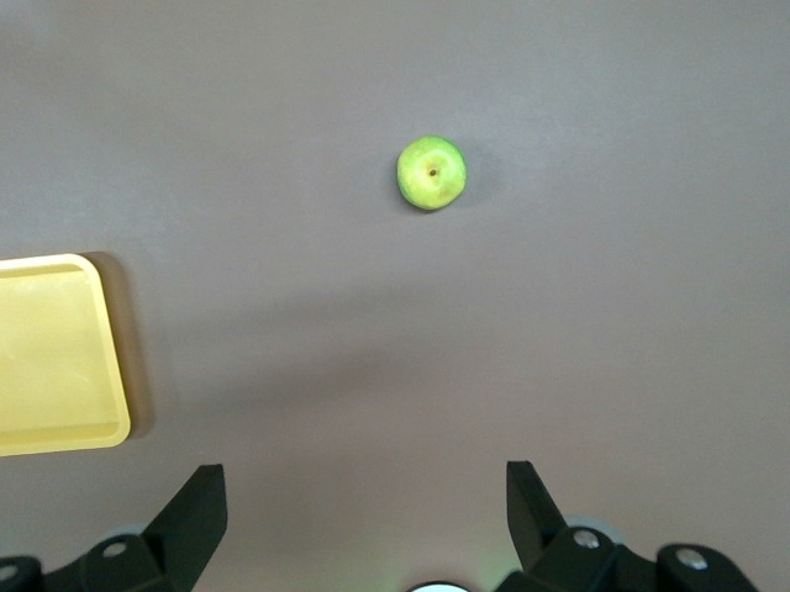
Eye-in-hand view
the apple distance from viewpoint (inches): 20.7
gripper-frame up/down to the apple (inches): up: 6.3
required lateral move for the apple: right
